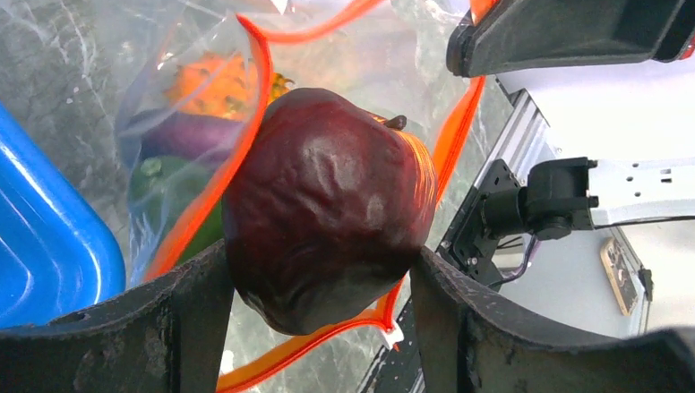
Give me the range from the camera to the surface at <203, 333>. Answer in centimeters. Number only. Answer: 10.5
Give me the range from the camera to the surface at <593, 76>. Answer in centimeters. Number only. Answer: 63.9
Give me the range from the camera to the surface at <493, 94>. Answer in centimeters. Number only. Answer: 65.1
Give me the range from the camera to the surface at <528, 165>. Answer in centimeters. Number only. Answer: 66.4
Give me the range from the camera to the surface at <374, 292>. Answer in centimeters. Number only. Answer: 12.2
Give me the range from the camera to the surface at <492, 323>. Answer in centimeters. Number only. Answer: 7.4
